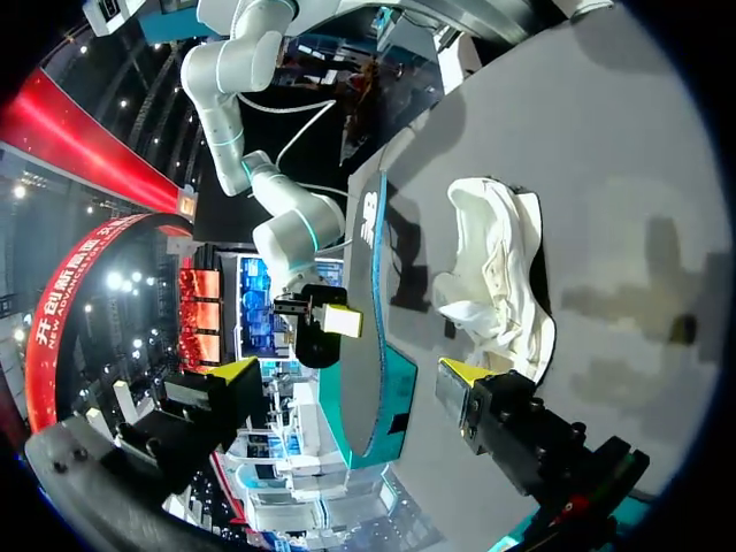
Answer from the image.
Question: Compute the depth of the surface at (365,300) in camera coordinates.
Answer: 7.8 inches

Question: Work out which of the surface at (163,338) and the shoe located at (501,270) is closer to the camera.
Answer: The shoe located at (501,270)

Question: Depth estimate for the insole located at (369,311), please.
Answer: 7.4 inches

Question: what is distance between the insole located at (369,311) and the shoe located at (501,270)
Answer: 5.4 inches

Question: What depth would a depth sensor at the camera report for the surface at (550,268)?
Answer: 9.3 inches

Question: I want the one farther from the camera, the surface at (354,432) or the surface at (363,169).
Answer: The surface at (363,169)

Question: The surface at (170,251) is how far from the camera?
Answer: 211.2 inches

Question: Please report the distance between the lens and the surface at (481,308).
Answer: 7.8 inches

